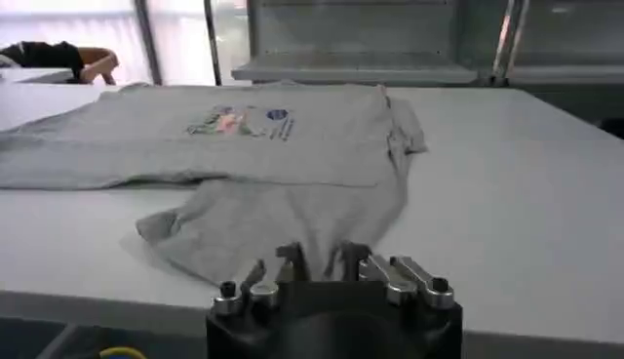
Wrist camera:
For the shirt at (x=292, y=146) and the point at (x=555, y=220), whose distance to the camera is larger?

The shirt at (x=292, y=146).

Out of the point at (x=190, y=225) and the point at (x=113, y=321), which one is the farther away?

The point at (x=190, y=225).

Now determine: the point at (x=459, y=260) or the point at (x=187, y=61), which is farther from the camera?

The point at (x=187, y=61).

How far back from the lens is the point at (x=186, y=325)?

19.8 centimeters.

